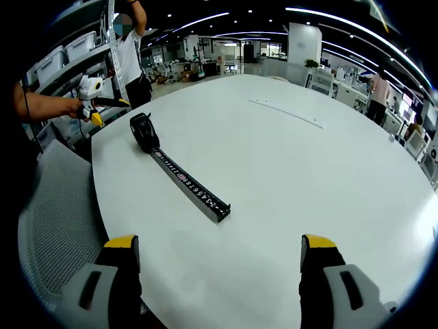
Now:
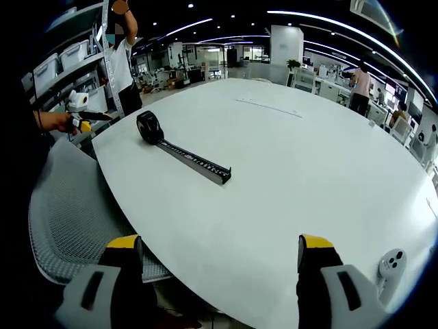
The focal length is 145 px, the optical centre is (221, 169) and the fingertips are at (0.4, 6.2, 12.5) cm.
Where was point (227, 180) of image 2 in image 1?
[225, 217]
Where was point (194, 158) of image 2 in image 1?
[187, 181]
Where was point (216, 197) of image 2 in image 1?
[211, 235]
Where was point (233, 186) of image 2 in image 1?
[232, 226]
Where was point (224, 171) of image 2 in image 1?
[221, 206]
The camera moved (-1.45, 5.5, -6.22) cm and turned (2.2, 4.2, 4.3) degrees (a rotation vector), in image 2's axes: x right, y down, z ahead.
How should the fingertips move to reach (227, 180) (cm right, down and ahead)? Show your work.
Match in image 1: (225, 217)
Lens distortion: small
Corrected for the turn = (225, 217) rotated by (-2.2, -4.2, -4.3) degrees = (218, 223)
Disparity in y = 223 - 180 = 43 px
Pixels from centre = 223 - 169 = 54 px
Depth = (focal length * move down - pixels from centre * move ahead) / disparity = (145 * 5.5 - 54 * (-6.22)) / 43 = (797.5 - (-335.88)) / 43 = 1133.38 / 43 = 26.4 cm
Right of the camera = (x - centre x) * depth / focal length = (227 - 221) * 26.4 / 145 = 1.1 cm
Down from the camera = (y - centre y) * depth / focal length = (180 - 169) * 26.4 / 145 = 2.0 cm
From the fingertips = (right, down, depth) - fingertips = (1.1, 2.0, 26.4) - (0.4, 6.2, 12.5) = (0.7, -4.2, 13.9) cm
Between the fingers? no
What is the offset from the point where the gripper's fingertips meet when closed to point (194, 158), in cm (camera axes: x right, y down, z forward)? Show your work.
Match in image 1: (187, 181)
Lens distortion: small
Corrected for the turn = (187, 181) rotated by (-2.2, -4.2, -4.3) degrees = (177, 190)
Disparity in y = 190 - 158 = 32 px
Pixels from centre = 190 - 169 = 21 px
Depth = (focal length * move down - pixels from centre * move ahead) / disparity = (145 * 5.5 - 21 * (-6.22)) / 32 = (797.5 - (-130.62)) / 32 = 928.12 / 32 = 29.0 cm
Right of the camera = (x - centre x) * depth / focal length = (194 - 221) * 29.0 / 145 = -5.4 cm
Down from the camera = (y - centre y) * depth / focal length = (158 - 169) * 29.0 / 145 = -2.2 cm
From the fingertips = (right, down, depth) - fingertips = (-5.4, -2.2, 29.0) - (0.4, 6.2, 12.5) = (-5.8, -8.4, 16.5) cm
Between the fingers? no
